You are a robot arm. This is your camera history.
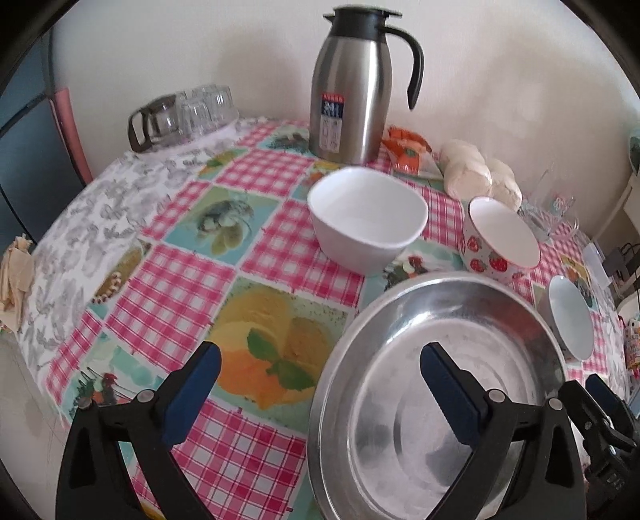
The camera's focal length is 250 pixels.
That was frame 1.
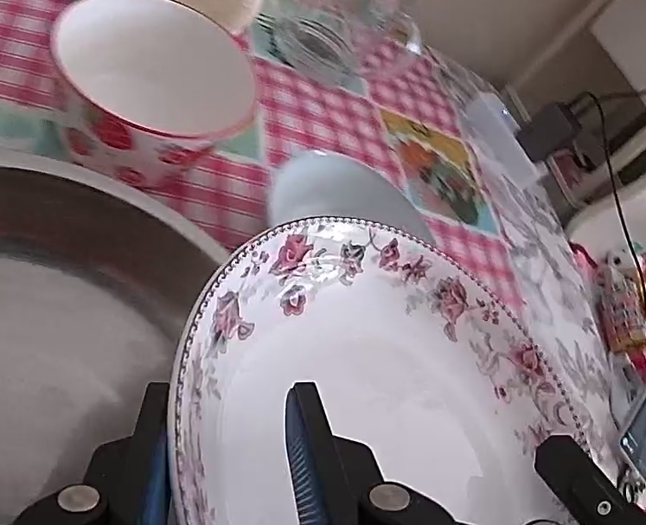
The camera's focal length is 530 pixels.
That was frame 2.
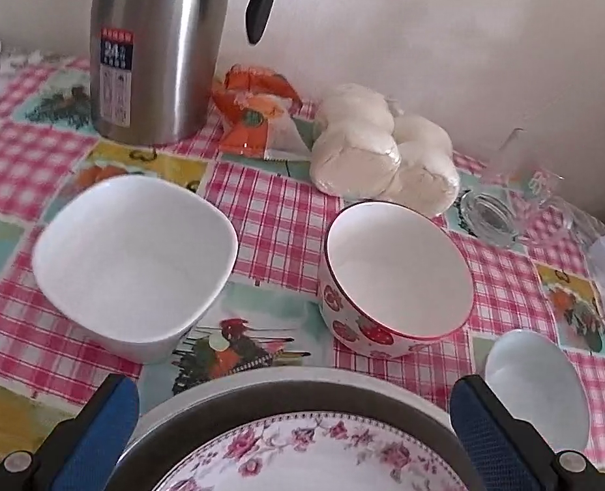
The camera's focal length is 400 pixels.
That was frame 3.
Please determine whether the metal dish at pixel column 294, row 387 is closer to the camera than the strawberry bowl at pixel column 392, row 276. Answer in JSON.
{"result": true}
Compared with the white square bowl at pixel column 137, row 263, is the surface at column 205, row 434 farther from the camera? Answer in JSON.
{"result": false}
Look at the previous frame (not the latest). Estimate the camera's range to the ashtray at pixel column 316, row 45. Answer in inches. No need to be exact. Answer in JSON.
{"result_in": 16}
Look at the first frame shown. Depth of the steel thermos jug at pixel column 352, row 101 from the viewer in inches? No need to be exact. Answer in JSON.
{"result_in": 11}
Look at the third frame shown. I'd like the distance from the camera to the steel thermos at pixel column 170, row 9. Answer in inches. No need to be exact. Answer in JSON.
{"result_in": 11}
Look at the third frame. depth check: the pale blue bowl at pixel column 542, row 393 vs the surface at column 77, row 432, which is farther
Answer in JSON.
{"result": "pale blue bowl at pixel column 542, row 393"}
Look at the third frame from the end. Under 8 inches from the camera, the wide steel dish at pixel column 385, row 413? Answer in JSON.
{"result": true}
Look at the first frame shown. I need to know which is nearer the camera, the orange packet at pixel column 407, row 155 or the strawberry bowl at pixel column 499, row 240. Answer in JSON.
{"result": "strawberry bowl"}
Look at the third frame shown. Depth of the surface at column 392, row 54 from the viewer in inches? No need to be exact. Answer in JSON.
{"result_in": 19}
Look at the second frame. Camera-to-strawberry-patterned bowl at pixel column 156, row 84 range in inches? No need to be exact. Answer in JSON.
{"result_in": 11}
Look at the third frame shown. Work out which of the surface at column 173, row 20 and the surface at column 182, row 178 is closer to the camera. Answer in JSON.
{"result": "surface at column 173, row 20"}
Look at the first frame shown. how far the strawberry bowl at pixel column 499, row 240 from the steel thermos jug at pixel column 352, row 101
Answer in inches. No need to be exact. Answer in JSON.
{"result_in": 11}
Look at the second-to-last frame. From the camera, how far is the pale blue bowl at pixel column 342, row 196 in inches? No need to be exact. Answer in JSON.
{"result_in": 12}
